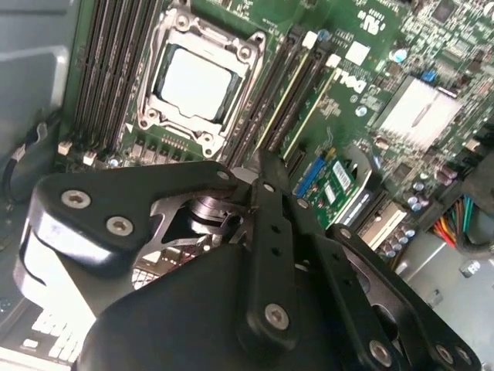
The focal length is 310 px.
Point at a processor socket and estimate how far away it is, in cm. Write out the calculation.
Position in the image: (201, 73)
Endpoints: (179, 135), (215, 25)
Apparent size = √((215 − 179)² + (135 − 25)²) = 116 px
Physical size ≈ 8.4 cm
Distance from the camera = focal length × physical size ÷ apparent size = 310 × 8.4 ÷ 116 = 22.4 cm
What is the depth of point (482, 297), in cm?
21.3
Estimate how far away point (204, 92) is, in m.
0.225
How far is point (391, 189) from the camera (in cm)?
26.7
